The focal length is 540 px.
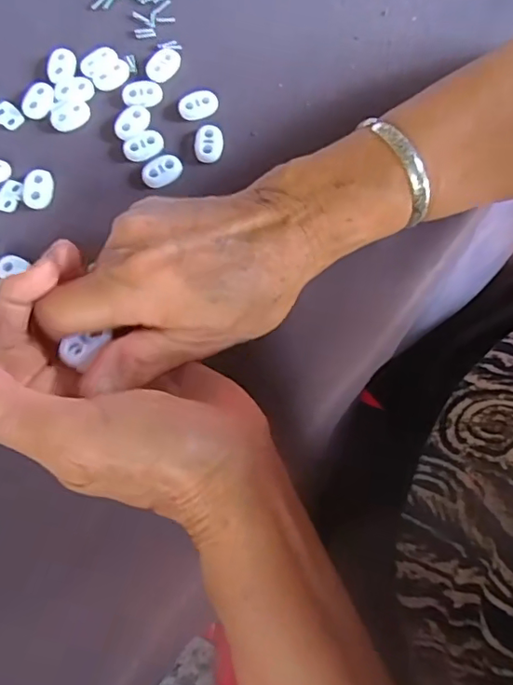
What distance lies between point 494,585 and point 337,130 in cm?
24.9

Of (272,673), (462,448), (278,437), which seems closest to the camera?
(272,673)

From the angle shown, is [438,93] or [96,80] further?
[96,80]

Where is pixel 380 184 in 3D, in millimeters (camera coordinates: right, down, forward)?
(56, -71, 240)

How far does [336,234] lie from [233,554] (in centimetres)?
13.8

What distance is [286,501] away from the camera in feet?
0.72

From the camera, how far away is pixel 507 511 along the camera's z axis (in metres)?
0.26

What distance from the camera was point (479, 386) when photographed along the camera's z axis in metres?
0.31

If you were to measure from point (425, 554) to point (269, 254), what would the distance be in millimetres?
185

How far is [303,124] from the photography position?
1.016 ft

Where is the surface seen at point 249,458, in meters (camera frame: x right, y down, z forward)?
(-0.003, 0.043, 0.206)

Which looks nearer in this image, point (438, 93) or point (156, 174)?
point (438, 93)

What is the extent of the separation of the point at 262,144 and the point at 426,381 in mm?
187

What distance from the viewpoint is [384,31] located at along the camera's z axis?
1.061 feet

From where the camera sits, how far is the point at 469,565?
0.27 metres

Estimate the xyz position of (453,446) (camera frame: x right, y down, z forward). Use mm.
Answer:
(106, 56, 297)

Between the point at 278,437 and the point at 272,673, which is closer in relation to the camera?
the point at 272,673

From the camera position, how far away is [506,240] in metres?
0.34

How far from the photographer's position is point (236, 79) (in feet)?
1.03

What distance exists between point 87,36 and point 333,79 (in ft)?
0.50

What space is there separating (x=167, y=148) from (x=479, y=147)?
16.7 centimetres

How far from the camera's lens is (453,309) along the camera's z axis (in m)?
0.37

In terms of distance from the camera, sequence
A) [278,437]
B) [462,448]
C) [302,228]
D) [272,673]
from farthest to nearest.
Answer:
[462,448] > [278,437] > [302,228] > [272,673]
